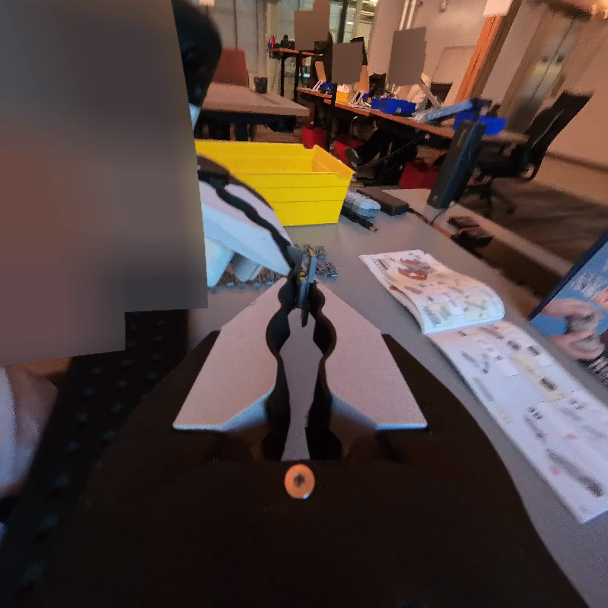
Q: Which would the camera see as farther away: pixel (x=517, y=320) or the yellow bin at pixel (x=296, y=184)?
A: The yellow bin at pixel (x=296, y=184)
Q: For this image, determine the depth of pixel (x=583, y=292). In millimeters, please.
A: ~288 mm
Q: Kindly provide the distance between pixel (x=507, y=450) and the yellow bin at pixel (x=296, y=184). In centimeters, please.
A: ~44.3 cm
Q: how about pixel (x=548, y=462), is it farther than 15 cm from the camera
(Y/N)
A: Y
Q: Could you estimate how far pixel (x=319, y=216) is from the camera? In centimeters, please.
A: ~50.8 cm
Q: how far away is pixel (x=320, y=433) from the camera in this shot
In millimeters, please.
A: ~219 mm
